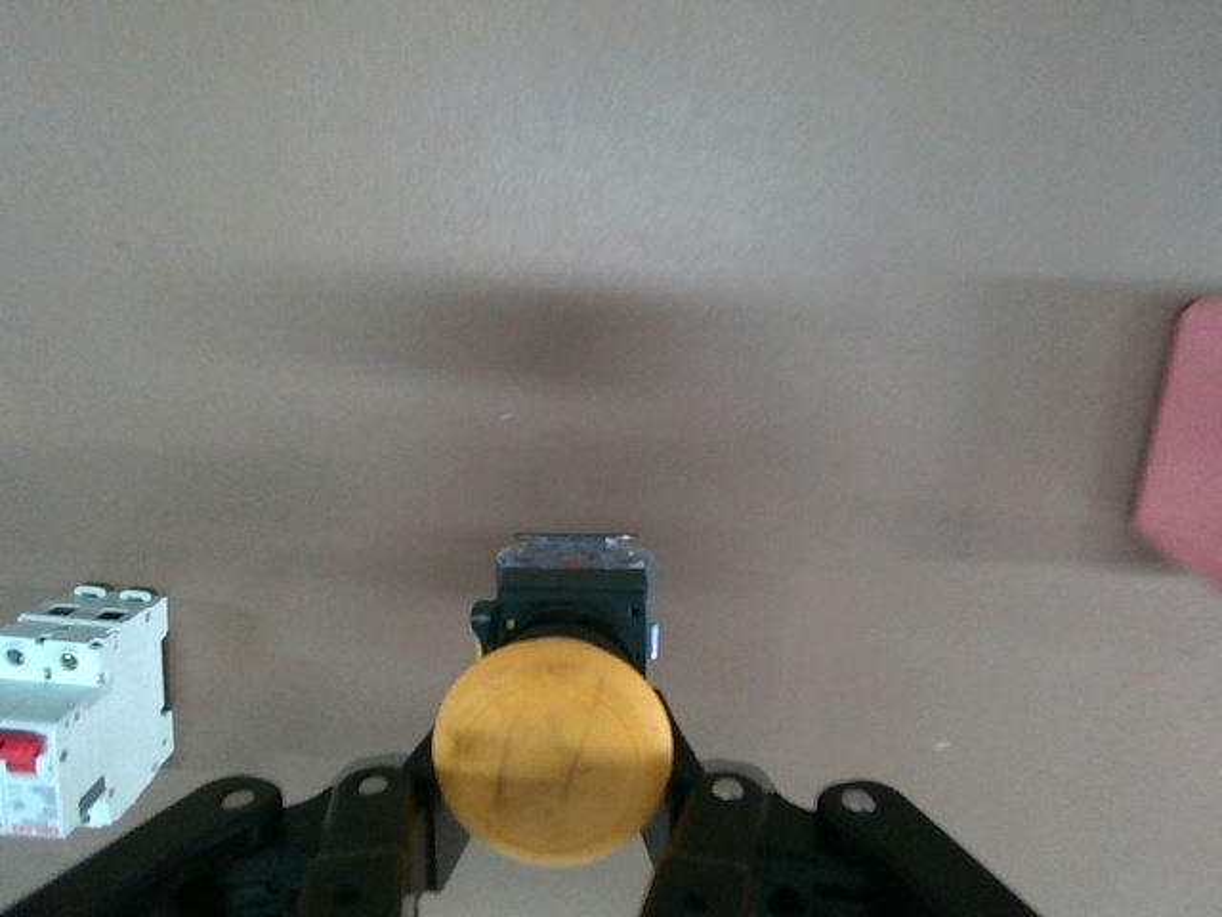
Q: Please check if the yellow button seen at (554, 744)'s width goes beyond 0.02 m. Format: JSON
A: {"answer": true}
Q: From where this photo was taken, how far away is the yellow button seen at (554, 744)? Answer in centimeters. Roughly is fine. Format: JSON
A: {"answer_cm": 12}
